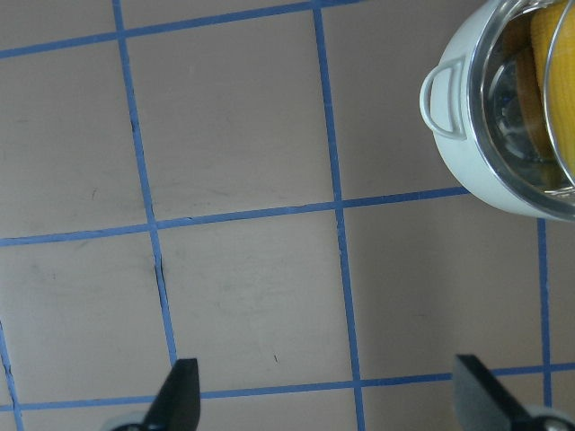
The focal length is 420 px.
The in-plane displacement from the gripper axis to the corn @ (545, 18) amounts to 231 mm right and 221 mm up.
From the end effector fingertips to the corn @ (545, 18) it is 410 mm.
